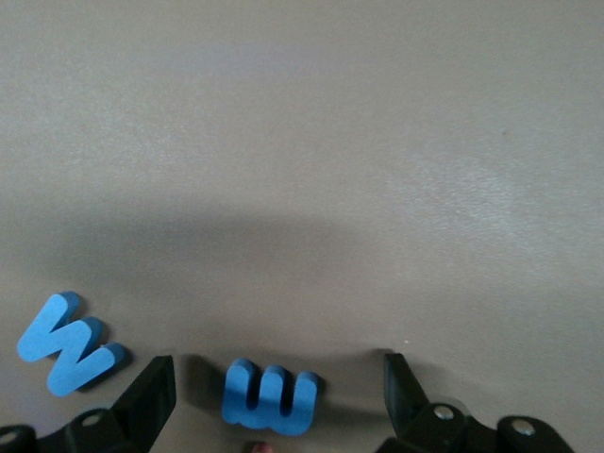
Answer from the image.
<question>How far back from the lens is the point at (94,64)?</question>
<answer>roughly 15.6 centimetres</answer>
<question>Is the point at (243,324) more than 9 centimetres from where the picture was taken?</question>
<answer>yep</answer>
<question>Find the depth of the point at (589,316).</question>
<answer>roughly 14.3 centimetres</answer>
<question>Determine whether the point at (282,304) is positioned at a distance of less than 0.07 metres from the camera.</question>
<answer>nope</answer>
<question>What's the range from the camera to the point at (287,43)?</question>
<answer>roughly 15.0 centimetres</answer>
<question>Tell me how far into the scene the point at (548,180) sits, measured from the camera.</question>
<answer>roughly 14.3 centimetres</answer>
